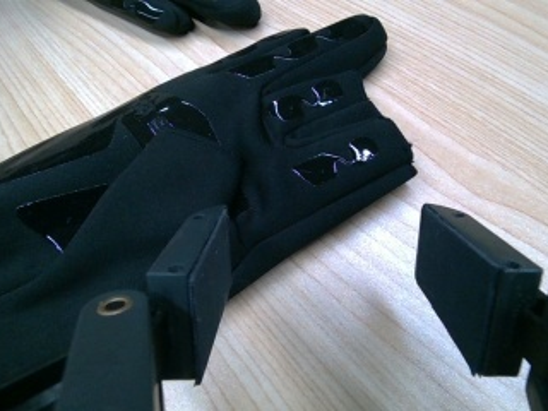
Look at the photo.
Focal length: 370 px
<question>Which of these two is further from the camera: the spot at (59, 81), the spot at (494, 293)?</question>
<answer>That would be the spot at (59, 81).</answer>
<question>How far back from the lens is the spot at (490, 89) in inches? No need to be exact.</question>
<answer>Maybe 6in.</answer>
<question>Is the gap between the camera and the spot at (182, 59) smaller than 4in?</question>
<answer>No</answer>
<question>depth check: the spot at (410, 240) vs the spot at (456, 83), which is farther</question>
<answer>The spot at (456, 83), I'd say.</answer>
